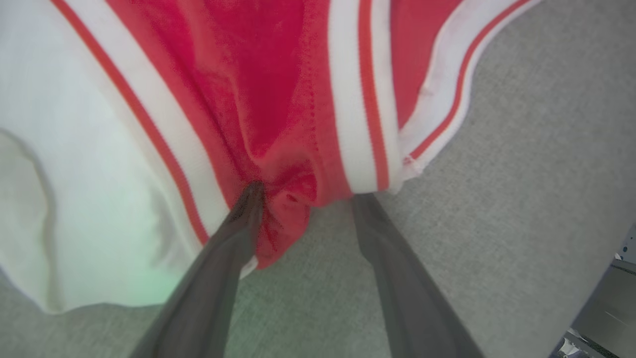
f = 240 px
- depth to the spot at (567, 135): 9cm
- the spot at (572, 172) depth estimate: 9cm
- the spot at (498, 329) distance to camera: 9cm
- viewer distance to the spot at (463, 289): 9cm
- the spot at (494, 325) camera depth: 9cm
